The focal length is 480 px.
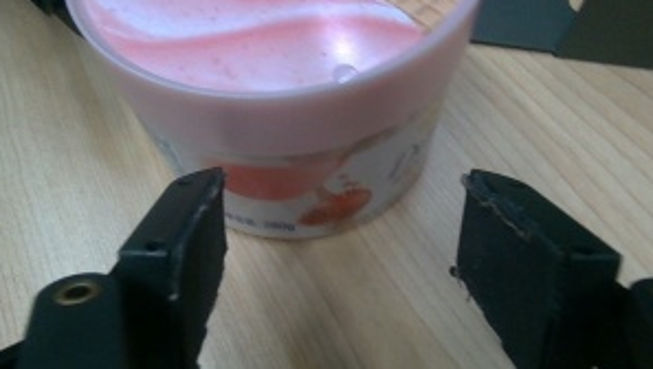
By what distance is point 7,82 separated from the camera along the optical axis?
0.179 meters

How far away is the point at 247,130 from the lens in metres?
0.096

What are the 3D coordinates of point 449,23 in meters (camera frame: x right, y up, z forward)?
(0.024, 0.031, 0.094)

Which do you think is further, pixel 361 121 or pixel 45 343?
pixel 361 121

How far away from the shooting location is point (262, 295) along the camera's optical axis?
5.46 inches

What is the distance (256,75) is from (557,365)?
7.0 centimetres

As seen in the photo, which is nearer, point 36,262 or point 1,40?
point 36,262

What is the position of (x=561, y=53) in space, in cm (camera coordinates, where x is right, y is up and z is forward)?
(8.4, 4.7, 17.7)

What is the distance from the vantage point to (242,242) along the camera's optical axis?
0.146 metres

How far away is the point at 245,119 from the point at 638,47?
146 mm

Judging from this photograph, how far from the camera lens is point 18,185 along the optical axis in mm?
157

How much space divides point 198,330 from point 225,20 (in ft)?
0.198

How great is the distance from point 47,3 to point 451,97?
0.155m

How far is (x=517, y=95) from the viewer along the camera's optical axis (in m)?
0.172

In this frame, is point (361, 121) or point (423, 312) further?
point (423, 312)

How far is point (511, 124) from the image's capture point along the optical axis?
166 millimetres

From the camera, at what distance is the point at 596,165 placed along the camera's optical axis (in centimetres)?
15.8
